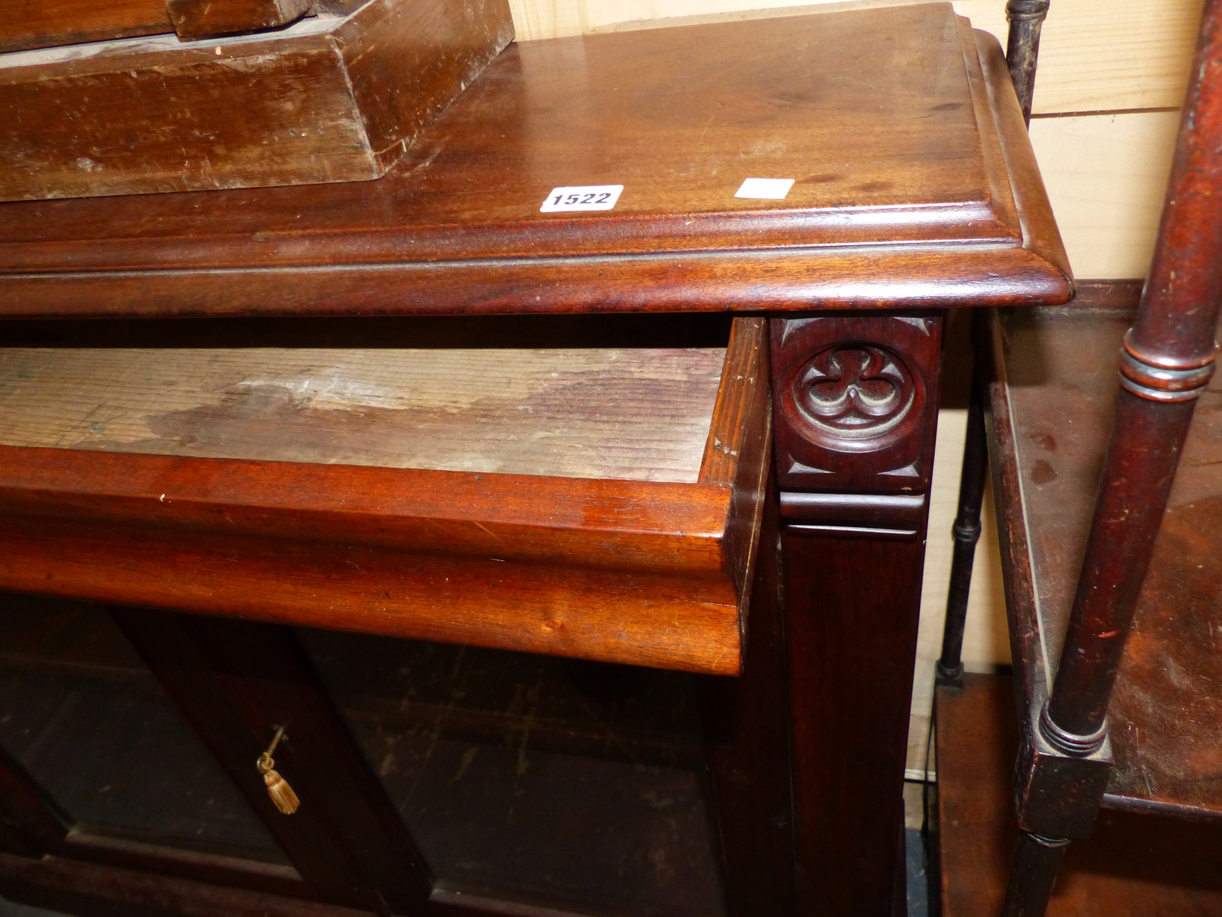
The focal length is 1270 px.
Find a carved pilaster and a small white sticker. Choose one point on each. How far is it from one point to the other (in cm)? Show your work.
Carved pilaster: pixel (855, 401), depth ≈ 60.6 cm
Small white sticker: pixel (581, 198), depth ≈ 58.0 cm
Difference across the image ≈ 15.9 cm
Depth difference = 60.6 - 58.0 = 2.6 cm
Total distance = √(difference across the image² + depth difference²) = √(15.9² + 2.6²) = 16.1 cm
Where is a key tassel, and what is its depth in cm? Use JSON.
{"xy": [276, 780], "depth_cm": 88.2}
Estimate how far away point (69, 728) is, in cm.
104.3
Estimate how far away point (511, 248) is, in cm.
56.7
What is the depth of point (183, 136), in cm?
63.8
